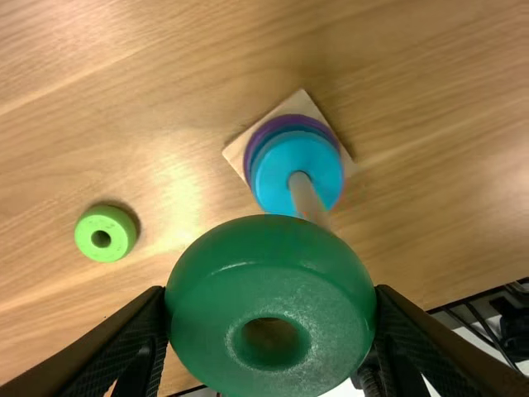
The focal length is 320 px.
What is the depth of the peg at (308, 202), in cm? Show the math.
Actual size ≈ 1.4 cm
Endpoints: (296, 209), (319, 198)
Size in pixels = sqrt((319 - 296)^2 + (209 - 198)^2) = 25 px
Depth = focal length * actual size / size in pixels = 320 * 1.4 / 25 = 17.9 cm
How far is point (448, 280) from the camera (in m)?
0.341
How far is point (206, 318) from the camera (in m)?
0.080
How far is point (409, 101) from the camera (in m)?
0.277
